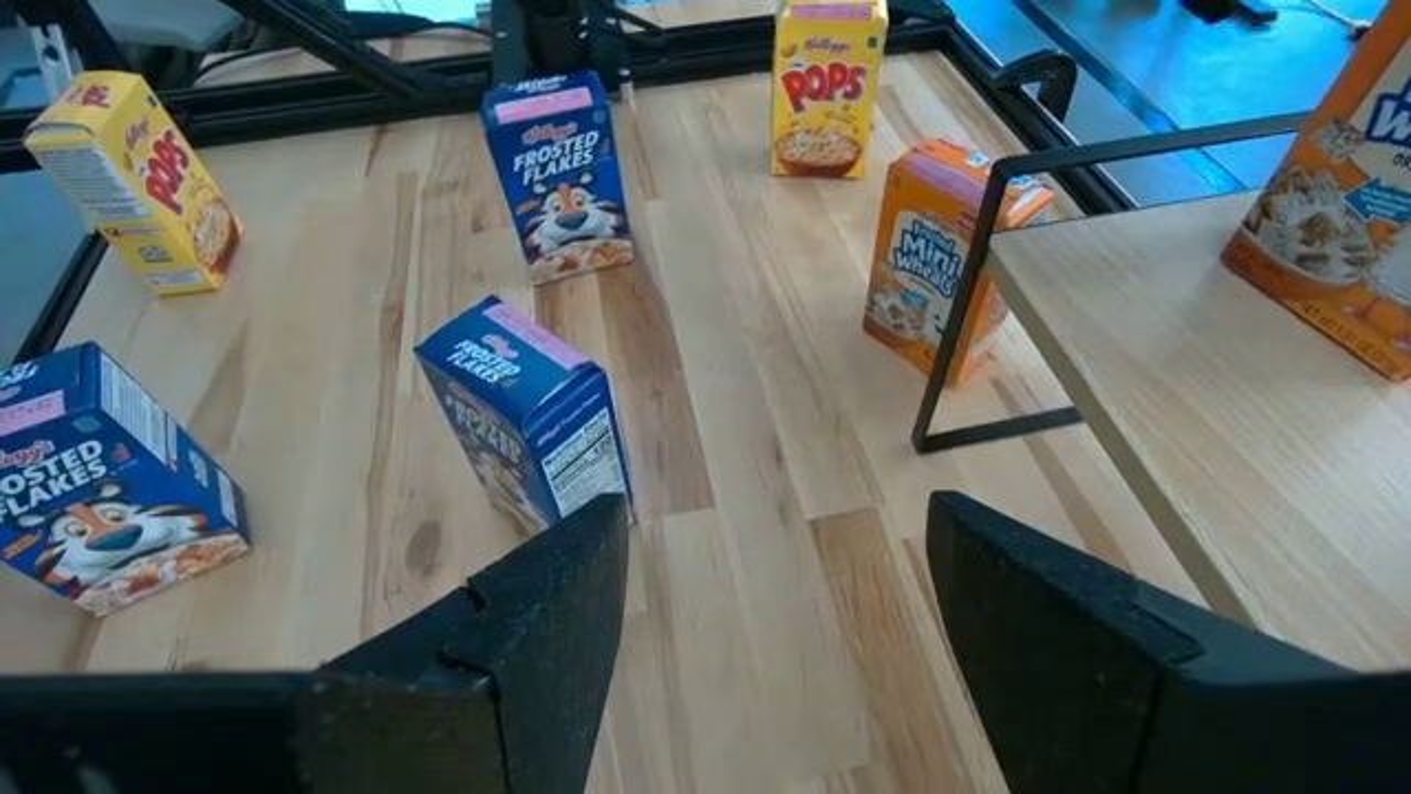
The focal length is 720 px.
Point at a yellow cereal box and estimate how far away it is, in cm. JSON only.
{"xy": [104, 142], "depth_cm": 41.5}
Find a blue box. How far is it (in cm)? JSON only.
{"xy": [521, 389], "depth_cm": 27.5}
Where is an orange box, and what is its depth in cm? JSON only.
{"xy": [1319, 245], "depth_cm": 24.3}
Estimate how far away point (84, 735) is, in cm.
3.6
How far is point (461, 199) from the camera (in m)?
0.56
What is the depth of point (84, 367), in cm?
29.2
